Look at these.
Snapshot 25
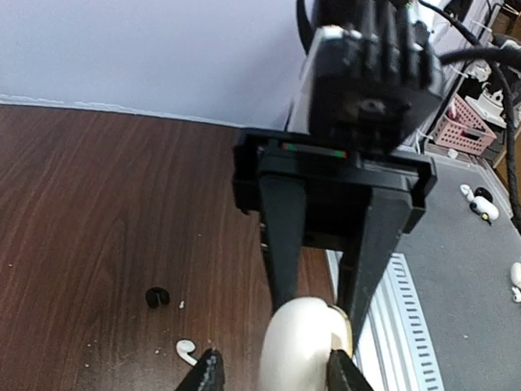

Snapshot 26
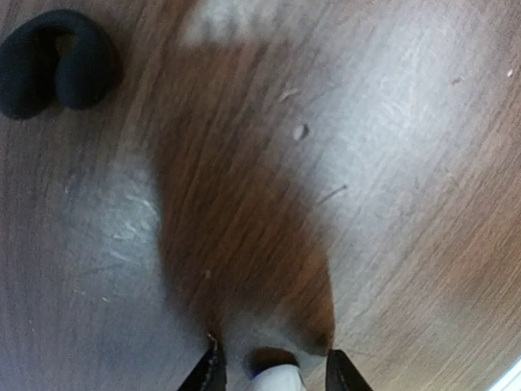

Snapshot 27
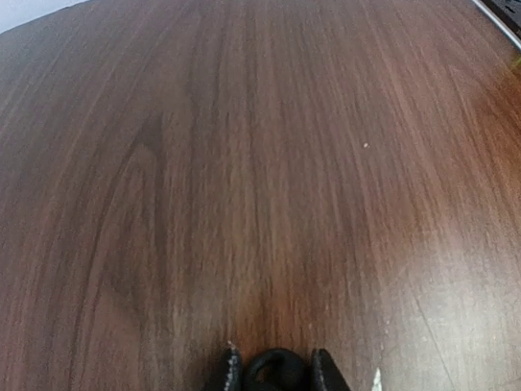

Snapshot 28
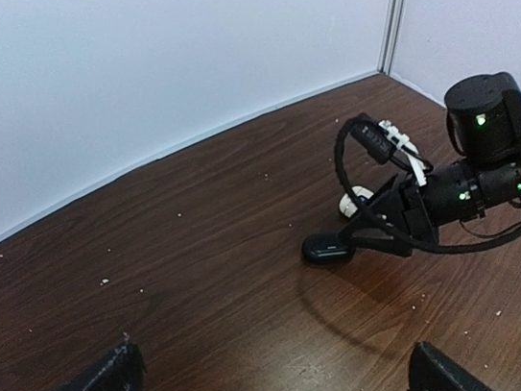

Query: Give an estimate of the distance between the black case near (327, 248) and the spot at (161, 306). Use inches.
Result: 8.2 in
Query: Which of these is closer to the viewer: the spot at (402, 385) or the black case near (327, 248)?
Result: the spot at (402, 385)
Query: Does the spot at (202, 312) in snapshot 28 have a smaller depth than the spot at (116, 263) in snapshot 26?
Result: no
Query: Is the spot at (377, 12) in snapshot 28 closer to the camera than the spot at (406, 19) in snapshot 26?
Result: no
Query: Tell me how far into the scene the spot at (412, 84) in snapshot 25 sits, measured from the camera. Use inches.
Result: 2.7 in
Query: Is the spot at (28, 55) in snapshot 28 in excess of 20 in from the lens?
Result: no
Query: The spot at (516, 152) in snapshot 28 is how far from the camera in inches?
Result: 8.6 in
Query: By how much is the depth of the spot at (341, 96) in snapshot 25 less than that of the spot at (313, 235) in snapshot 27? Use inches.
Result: 1.5 in
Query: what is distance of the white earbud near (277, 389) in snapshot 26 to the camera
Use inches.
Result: 3.5 in
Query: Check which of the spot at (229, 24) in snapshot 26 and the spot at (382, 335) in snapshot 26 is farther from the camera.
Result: the spot at (382, 335) in snapshot 26
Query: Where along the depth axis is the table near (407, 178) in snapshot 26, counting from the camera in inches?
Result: 2.9 in
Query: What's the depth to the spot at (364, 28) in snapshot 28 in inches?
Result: 26.1 in
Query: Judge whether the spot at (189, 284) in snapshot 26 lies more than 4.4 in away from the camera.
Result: no
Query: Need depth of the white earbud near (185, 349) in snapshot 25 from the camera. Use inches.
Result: 11.6 in
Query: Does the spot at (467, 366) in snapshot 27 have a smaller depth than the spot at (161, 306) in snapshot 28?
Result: yes
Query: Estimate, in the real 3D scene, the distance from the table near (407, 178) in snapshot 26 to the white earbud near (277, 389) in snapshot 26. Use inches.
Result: 2.9 in
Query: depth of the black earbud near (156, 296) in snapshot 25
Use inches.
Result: 12.9 in
